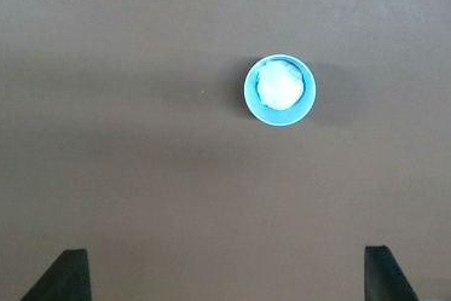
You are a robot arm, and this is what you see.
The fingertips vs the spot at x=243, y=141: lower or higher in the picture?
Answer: Lower
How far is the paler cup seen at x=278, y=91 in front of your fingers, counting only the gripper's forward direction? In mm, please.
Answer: About 399mm
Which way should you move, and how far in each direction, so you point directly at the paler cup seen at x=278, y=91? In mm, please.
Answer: Right 38mm / up 4mm
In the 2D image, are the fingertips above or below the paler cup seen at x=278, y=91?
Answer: Below
